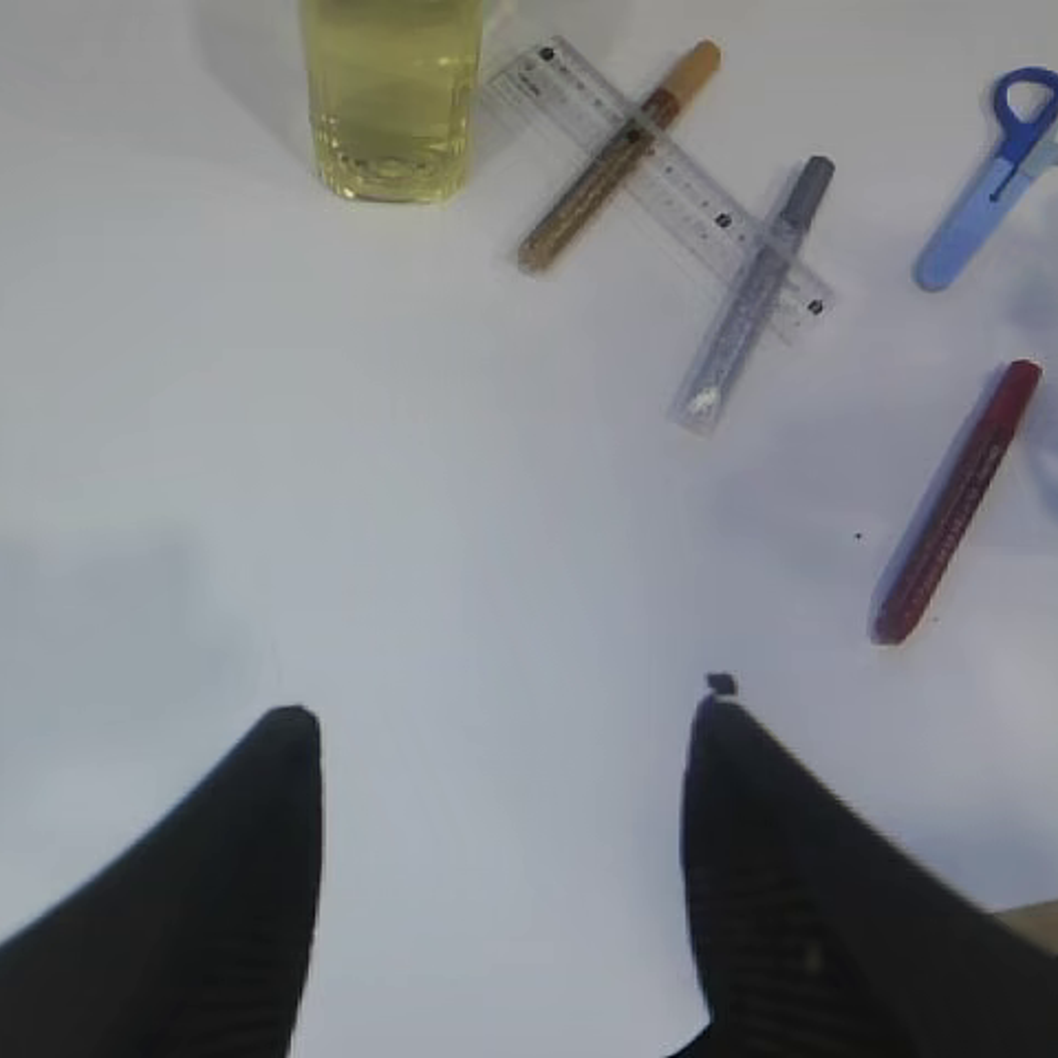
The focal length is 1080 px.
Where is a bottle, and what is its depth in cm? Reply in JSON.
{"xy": [391, 65], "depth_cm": 35.5}
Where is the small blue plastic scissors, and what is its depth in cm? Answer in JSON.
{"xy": [1034, 148], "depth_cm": 46.3}
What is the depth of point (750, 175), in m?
0.452
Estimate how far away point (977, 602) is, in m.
0.411
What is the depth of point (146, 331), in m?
0.410
